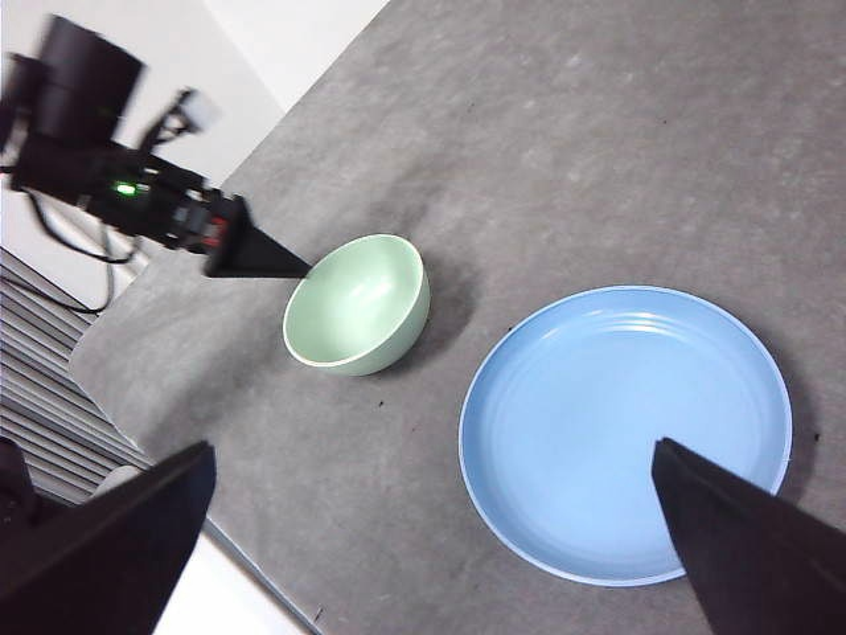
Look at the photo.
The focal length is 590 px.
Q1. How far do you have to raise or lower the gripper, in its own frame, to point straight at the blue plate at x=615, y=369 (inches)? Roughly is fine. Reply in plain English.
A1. The TCP, moving up or down in the gripper frame to center on the blue plate at x=615, y=369, needs to go 4 in down.

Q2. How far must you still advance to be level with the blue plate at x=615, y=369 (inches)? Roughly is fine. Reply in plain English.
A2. The forward offset of the blue plate at x=615, y=369 from the gripper's fingertips along the gripper's axis is 10 in.

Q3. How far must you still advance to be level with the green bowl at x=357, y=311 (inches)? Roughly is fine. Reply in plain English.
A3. The forward offset of the green bowl at x=357, y=311 from the gripper's fingertips along the gripper's axis is 16 in.

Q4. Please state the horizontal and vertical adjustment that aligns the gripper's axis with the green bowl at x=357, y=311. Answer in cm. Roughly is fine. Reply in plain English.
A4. The alignment correction needed for the green bowl at x=357, y=311 in the gripper's own frame is 7 cm to the left and 12 cm down.

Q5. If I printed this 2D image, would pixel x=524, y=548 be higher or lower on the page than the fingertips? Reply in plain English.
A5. In the 2D image, pixel x=524, y=548 appears lower than the fingertips.

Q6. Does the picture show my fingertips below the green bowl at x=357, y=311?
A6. Yes.

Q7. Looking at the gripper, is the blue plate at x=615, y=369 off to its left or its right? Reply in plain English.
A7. For alignment with the blue plate at x=615, y=369, the direction of travel is right.

